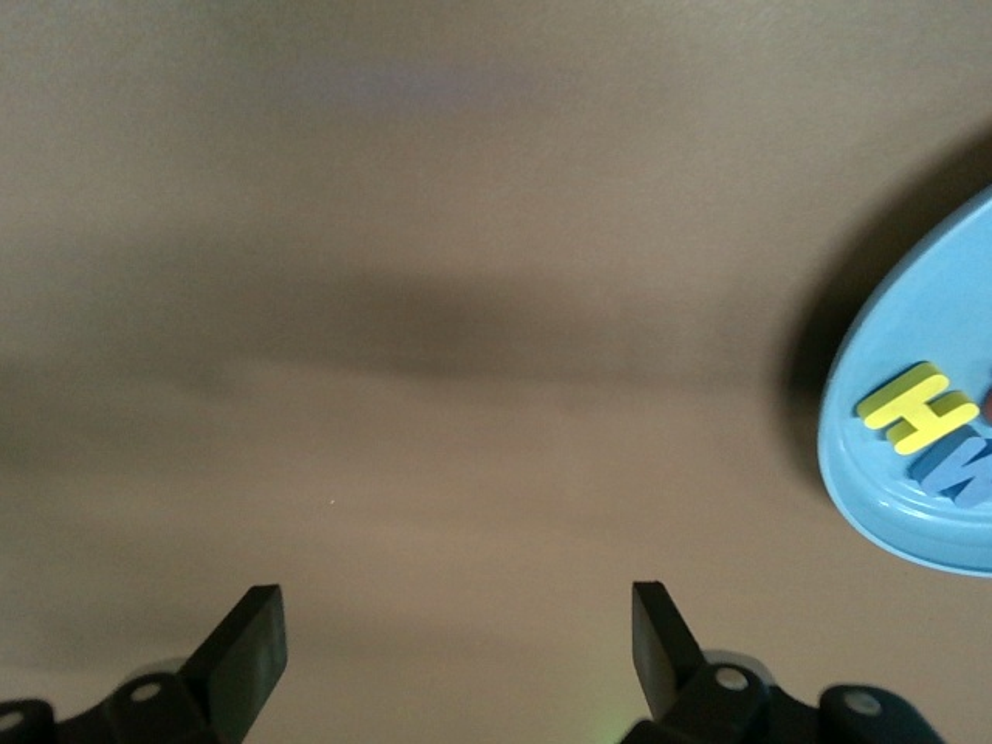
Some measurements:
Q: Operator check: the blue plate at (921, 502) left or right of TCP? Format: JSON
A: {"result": "right"}
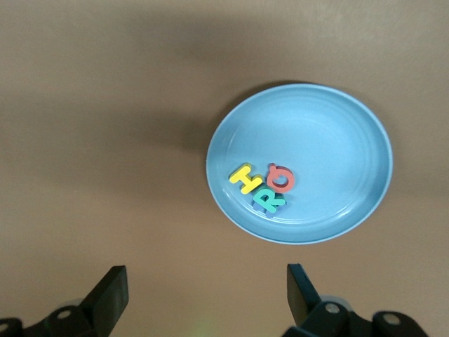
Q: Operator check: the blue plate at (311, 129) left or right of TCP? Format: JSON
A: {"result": "right"}
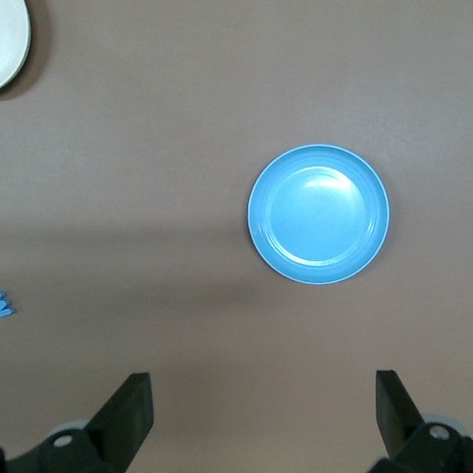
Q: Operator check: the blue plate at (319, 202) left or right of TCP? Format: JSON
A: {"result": "right"}
